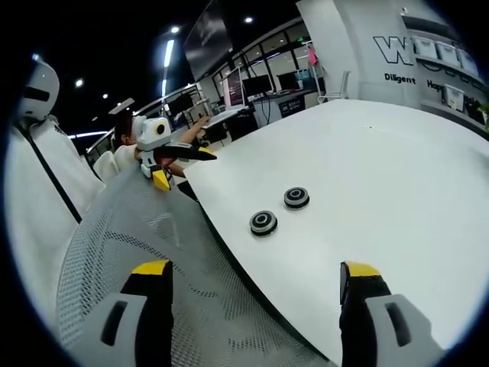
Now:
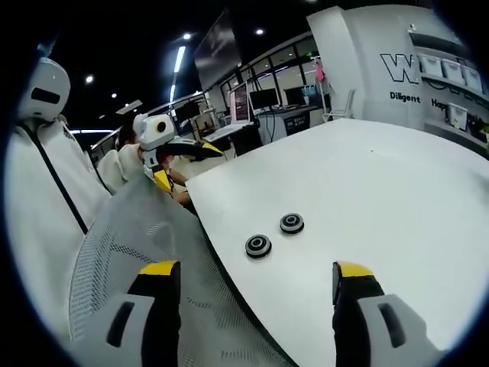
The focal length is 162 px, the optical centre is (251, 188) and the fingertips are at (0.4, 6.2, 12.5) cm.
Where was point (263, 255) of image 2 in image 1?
[269, 232]
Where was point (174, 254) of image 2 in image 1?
[175, 244]
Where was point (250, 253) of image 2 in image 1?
[255, 230]
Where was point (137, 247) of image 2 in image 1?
[134, 234]
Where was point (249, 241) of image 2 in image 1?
[253, 218]
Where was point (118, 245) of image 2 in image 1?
[113, 231]
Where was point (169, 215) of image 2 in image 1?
[169, 205]
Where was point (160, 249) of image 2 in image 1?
[160, 238]
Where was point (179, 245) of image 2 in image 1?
[181, 235]
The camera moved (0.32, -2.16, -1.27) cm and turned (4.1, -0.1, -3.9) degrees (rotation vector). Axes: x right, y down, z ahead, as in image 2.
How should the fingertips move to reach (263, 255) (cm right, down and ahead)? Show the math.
In image 1: (269, 232)
Lens distortion: small
With the camera's turn undone = (269, 232) rotated by (-4.1, 0.1, 3.9) degrees = (266, 246)
Shift in y = 246 - 255 = -9 px, too small to triangulate
Depth by eye ~ 24.4 cm
Right of the camera ~ 1.9 cm
Down from the camera ~ 10.7 cm
From the fingertips = (right, down, depth) - fingertips = (1.9, 10.7, 24.4) - (0.4, 6.2, 12.5) = (1.5, 4.5, 11.9) cm
Would the fingertips close on that exact spot? no
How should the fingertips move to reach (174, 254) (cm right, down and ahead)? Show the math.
In image 1: (175, 244)
Lens distortion: too large to triangulate
Depth by eye ~ 24.4 cm
Right of the camera ~ -13.5 cm
Down from the camera ~ 11.7 cm
From the fingertips = (right, down, depth) - fingertips = (-13.5, 11.7, 24.4) - (0.4, 6.2, 12.5) = (-13.9, 5.5, 11.9) cm
Would the fingertips close on that exact spot? no
